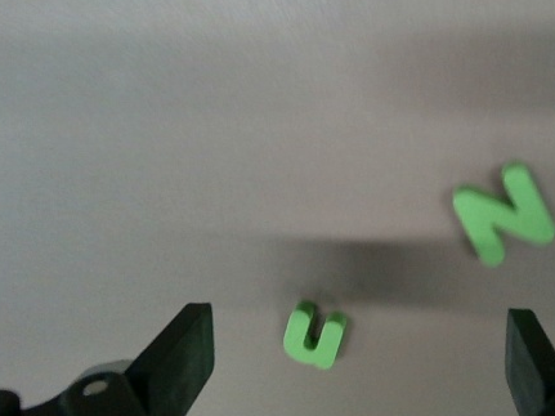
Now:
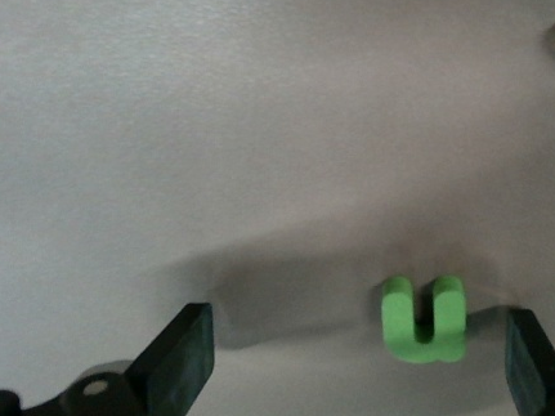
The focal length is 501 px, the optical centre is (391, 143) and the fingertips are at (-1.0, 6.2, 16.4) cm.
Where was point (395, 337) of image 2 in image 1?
[291, 339]
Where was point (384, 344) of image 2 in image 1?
[283, 342]
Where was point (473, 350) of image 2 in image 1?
[338, 366]
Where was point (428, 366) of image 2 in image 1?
[306, 366]
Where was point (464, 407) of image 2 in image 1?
[320, 402]
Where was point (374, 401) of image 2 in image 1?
[262, 377]
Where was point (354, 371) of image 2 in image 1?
[256, 354]
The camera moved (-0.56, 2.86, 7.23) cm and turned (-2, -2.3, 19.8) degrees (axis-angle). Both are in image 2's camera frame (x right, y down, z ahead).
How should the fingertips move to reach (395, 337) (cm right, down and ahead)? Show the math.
Match in image 1: (291, 339)
Lens distortion: small
Without the rotation = (291, 339) rotated by (2, 2.3, -19.8) degrees = (380, 337)
Disparity in x = 380 - 395 = -15 px
Pixels from centre = 380 - 391 = -11 px
Depth = (focal length * move right - pixels from centre * move ahead) / disparity = (501 * (-0.56) - (-11) * 7.23) / (-15) = (-280.56 - (-79.53)) / (-15) = -201.03 / (-15) = 13.4 cm
Right of the camera = (x - centre x) * depth / focal length = (395 - 391) * 13.4 / 501 = 0.1 cm
Down from the camera = (y - centre y) * depth / focal length = (337 - 143) * 13.4 / 501 = 5.2 cm
From the fingertips = (right, down, depth) - fingertips = (0.1, 5.2, 13.4) - (-1.0, 6.2, 16.4) = (1.1, -1.0, -3.0) cm
Would closing now pinch that exact spot? maybe
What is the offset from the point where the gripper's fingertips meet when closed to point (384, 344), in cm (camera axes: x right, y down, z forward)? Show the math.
Match in image 1: (283, 342)
Lens distortion: small
Without the rotation = (283, 342) rotated by (2, 2.3, -19.8) degrees = (374, 342)
Disparity in x = 374 - 384 = -10 px
Pixels from centre = 374 - 391 = -17 px
Depth = (focal length * move right - pixels from centre * move ahead) / disparity = (501 * (-0.56) - (-17) * 7.23) / (-10) = (-280.56 - (-122.91)) / (-10) = -157.65 / (-10) = 15.8 cm
Right of the camera = (x - centre x) * depth / focal length = (384 - 391) * 15.8 / 501 = -0.2 cm
Down from the camera = (y - centre y) * depth / focal length = (344 - 143) * 15.8 / 501 = 6.3 cm
From the fingertips = (right, down, depth) - fingertips = (-0.2, 6.3, 15.8) - (-1.0, 6.2, 16.4) = (0.8, 0.1, -0.6) cm
Would closing now pinch that exact spot? yes
